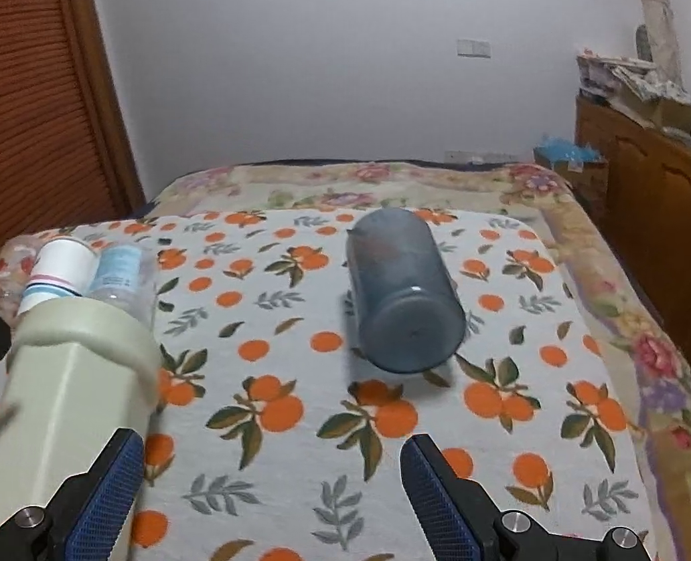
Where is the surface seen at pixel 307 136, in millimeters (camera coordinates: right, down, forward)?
(-183, -789, 2146)

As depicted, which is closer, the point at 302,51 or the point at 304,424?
the point at 304,424

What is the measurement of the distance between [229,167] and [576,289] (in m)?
1.199

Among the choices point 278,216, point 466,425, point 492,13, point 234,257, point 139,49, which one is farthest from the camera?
point 139,49

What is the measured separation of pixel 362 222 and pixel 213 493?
19.6cm

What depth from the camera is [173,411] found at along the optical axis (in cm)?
22.2

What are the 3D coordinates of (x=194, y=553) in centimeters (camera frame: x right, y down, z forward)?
(-6.5, 12.5, 14.8)

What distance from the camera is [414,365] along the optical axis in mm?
239

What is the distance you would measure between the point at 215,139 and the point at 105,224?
1.895 metres

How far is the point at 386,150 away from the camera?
7.077 feet

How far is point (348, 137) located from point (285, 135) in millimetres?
341

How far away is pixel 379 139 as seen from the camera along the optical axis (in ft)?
6.970

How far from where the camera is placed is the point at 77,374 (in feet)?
0.481

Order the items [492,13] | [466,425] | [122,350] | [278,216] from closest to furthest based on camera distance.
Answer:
[122,350], [466,425], [278,216], [492,13]

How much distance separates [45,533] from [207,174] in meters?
1.477

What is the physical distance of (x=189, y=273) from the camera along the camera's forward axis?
1.163 feet

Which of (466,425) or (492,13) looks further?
(492,13)

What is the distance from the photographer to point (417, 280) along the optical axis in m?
0.225

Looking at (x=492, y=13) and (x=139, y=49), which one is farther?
(x=139, y=49)

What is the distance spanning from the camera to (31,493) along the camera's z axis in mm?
101

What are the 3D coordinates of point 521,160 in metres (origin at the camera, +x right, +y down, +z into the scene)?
(0.994, -0.679, 2.088)

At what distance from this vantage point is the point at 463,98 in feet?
6.409

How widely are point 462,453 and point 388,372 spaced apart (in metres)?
0.071
